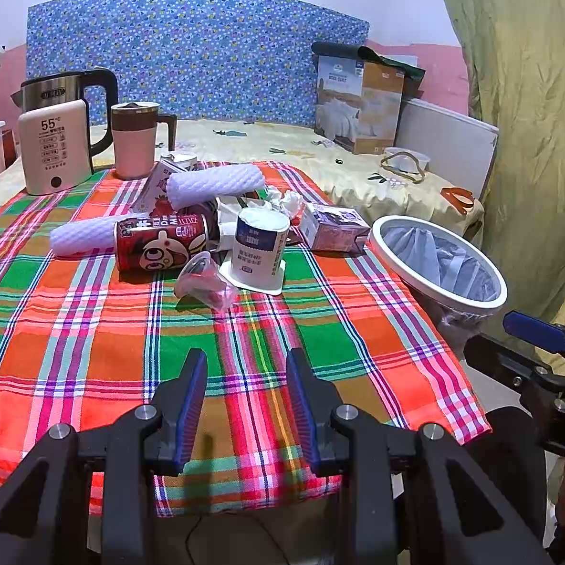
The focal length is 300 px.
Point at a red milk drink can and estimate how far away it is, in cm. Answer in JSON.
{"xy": [150, 244], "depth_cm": 24.3}
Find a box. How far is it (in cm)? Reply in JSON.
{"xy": [328, 228], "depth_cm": 30.8}
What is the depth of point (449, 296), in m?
0.282
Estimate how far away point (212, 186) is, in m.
0.270
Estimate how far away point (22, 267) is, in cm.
25.0
